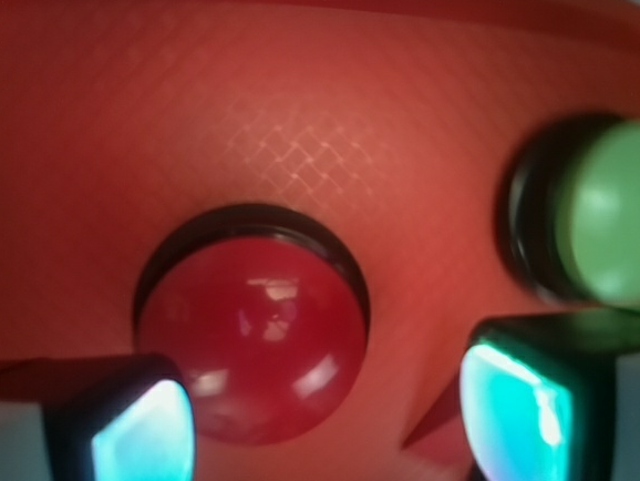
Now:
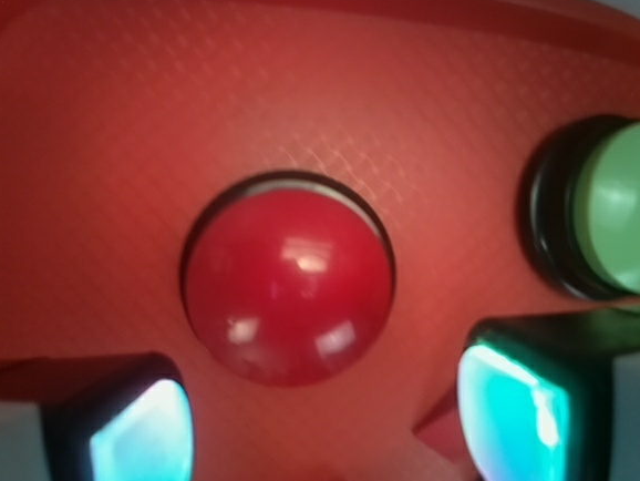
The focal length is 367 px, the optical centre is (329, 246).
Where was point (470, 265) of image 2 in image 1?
[447, 283]
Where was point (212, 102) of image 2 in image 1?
[153, 127]
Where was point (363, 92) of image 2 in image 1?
[327, 104]
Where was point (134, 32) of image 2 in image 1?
[55, 50]
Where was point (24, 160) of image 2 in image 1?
out of view
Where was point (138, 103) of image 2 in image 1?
[68, 134]
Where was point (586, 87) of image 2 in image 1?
[570, 83]
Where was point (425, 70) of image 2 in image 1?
[396, 74]
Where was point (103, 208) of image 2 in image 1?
[43, 256]
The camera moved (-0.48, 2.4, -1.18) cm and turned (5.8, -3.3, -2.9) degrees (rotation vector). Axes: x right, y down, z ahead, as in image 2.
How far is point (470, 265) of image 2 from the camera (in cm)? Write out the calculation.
Same point in image 1: (447, 283)
Lens distortion: small
Without the rotation = (447, 283) rotated by (-5.8, 3.3, 2.9) degrees = (470, 329)
Shift in y = 329 - 265 = 64 px
Pixels from centre = 329 - 246 = 83 px
Depth = (focal length * move down - pixels from centre * move ahead) / shift = (367 * 2.4 - 83 * (-1.18)) / 64 = (880.8 - (-97.94)) / 64 = 978.74 / 64 = 15.3 cm
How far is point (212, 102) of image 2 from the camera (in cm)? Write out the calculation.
Same point in image 1: (153, 127)
Lens distortion: small
Without the rotation = (153, 127) rotated by (-5.8, 3.3, 2.9) degrees = (188, 162)
Shift in y = 162 - 102 = 60 px
Pixels from centre = 162 - 246 = -84 px
Depth = (focal length * move down - pixels from centre * move ahead) / shift = (367 * 2.4 - (-84) * (-1.18)) / 60 = (880.8 - 99.12) / 60 = 781.68 / 60 = 13.0 cm
